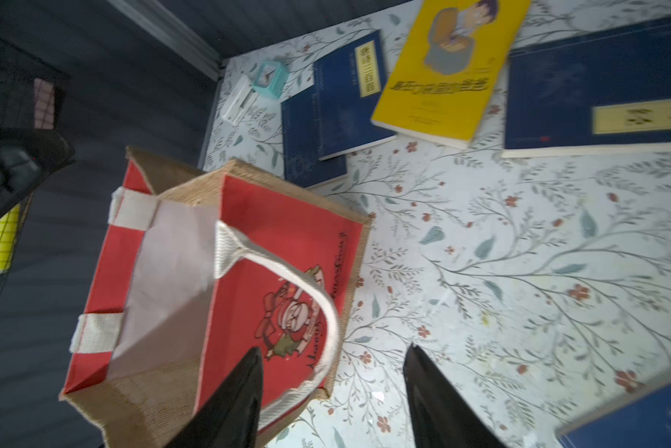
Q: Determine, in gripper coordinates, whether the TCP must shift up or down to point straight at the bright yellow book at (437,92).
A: Up
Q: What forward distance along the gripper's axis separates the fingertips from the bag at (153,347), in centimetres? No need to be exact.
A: Approximately 14 centimetres
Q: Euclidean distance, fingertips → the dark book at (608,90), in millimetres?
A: Approximately 385 millimetres
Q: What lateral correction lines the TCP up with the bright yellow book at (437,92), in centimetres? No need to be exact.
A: Right: 14 centimetres
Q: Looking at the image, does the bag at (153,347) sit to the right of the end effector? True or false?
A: False
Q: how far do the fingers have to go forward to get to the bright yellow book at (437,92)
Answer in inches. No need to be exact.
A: Approximately 13 inches
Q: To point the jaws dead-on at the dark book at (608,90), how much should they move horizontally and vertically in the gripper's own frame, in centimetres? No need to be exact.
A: Right: 29 centimetres and up: 8 centimetres
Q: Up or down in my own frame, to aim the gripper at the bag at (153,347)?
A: Down
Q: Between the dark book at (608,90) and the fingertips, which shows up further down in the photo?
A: The fingertips
